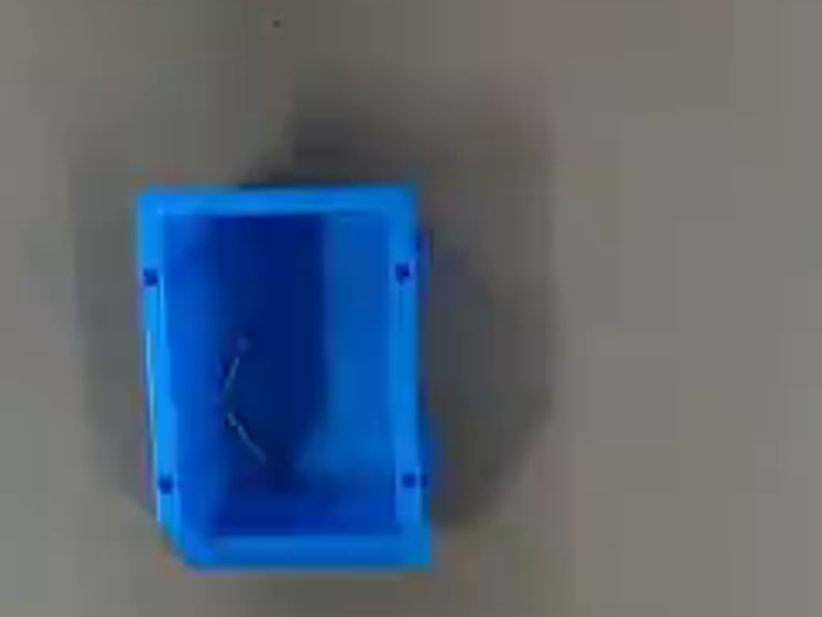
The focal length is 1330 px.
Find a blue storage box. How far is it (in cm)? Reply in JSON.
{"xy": [281, 294], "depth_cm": 61.8}
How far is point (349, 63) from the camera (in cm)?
60.2
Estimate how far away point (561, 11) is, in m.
0.60
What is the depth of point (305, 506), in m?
0.62
